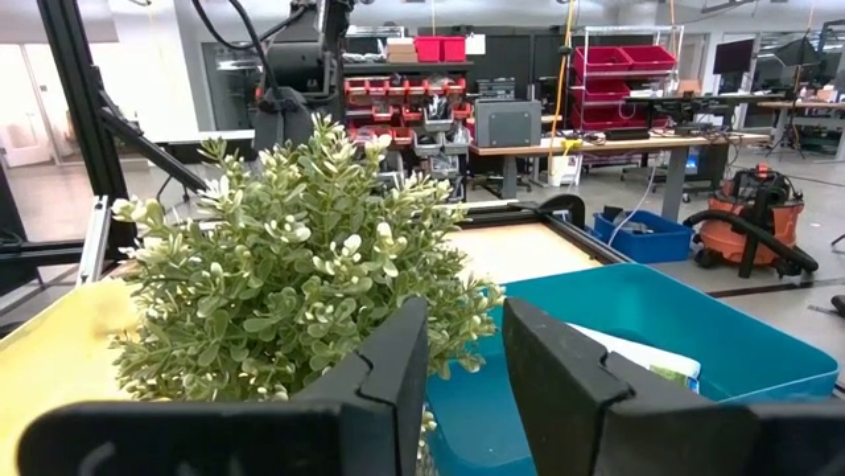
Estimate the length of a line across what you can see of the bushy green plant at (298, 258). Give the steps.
Real size: about 13.8 cm
Edges: (128, 281), (445, 239)
Size in the image = sqrt((445 - 128)^2 + (281 - 239)^2) = 320 px
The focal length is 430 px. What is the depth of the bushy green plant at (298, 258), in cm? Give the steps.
Depth = focal length * real size / size in the image = 430 * 13.8 / 320 = 18.5 cm
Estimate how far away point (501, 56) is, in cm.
364.2
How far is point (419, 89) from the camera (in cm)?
200.2
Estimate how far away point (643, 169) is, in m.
3.893
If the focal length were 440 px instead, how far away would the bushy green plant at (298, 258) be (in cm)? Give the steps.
Depth = focal length * real size / size in the image = 440 * 13.8 / 320 = 19.0 cm
